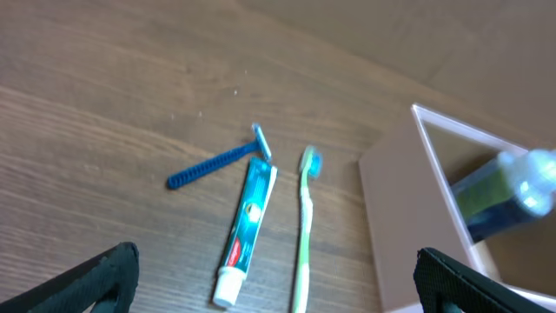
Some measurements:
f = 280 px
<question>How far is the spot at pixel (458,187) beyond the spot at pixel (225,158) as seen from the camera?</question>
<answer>Depth difference is 2.8 in.</answer>
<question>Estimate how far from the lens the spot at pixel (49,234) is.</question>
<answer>Roughly 7.8 in.</answer>
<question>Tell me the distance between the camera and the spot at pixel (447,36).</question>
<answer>Estimated at 21.7 in.</answer>
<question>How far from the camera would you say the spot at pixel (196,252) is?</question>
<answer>Somewhere near 9.0 in.</answer>
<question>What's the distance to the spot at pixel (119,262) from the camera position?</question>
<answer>Approximately 3.3 in.</answer>
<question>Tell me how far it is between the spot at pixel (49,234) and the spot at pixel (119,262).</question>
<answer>~6.4 in</answer>
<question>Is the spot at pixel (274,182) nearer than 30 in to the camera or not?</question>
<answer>yes</answer>
